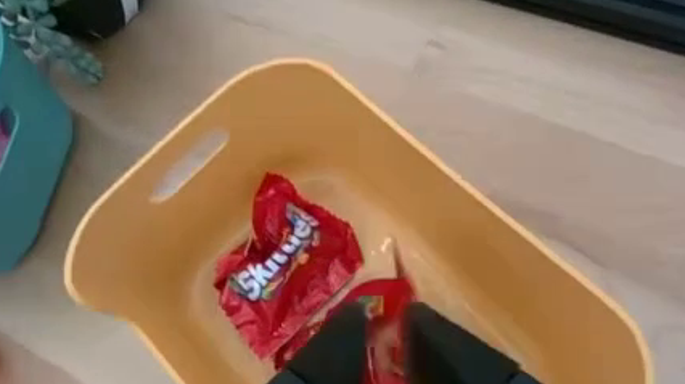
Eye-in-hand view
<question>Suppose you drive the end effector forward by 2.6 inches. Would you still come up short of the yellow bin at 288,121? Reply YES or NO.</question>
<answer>YES.</answer>
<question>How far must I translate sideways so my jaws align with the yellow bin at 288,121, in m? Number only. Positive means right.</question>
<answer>-0.034</answer>
